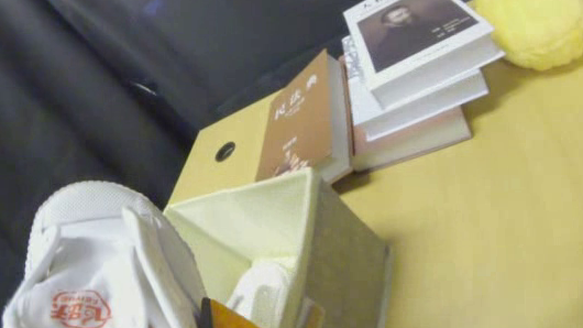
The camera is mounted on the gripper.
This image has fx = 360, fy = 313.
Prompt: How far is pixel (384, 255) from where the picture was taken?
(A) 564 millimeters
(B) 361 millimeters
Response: (B)

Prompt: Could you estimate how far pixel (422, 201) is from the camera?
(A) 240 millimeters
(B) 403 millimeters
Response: (B)

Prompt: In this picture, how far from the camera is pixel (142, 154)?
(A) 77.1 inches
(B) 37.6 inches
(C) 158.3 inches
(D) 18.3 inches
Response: (B)

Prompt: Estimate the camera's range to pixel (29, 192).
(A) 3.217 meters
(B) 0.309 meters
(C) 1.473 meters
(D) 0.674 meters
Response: (D)

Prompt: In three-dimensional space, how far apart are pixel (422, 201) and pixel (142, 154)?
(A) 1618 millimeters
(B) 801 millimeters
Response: (B)

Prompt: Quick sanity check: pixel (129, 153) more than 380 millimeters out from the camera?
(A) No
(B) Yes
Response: (B)

